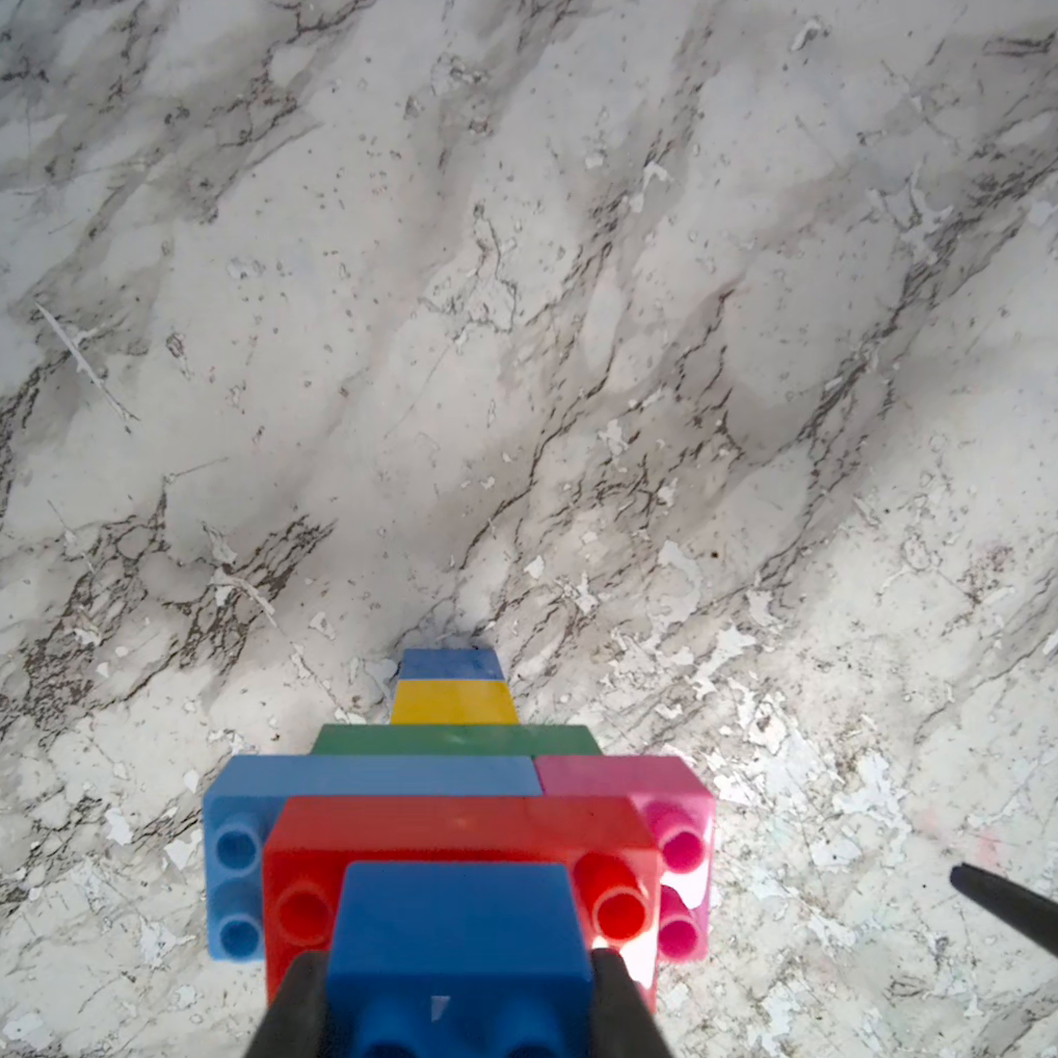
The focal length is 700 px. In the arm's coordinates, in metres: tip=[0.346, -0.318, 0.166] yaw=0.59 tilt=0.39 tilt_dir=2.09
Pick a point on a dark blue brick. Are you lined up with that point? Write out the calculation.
Dark blue brick: at (458, 1041)
Where the gripper would land: (440, 983)
Error right in the picture ≈ 0.001 m
Error up in the picture ≈ 0.009 m, after correcting for the viewing angle (in raw pixels, the point is below the landing spot)
Picture right, in the arm's axes = (cos(yaw), sin(yaw)) = (cos(0.59), sin(0.59)) = (0.831, 0.556)
Picture up, in the arm's axes = (-sin(yaw), cos(yaw)) = (-0.556, 0.831)
Move = error right × picture right + error up × picture up = 0.001 × (0.831, 0.556) + 0.009 × (-0.556, 0.831) = (-0.004, 0.008) m
Goal = tip + move = (0.346, -0.318) + (-0.004, 0.008) = (0.342, -0.310) m
Distance to move = √((-0.004)² + 0.008²) = 0.009 m
Lined up (within 0.02 m)? 0.009 < 0.02, so yes
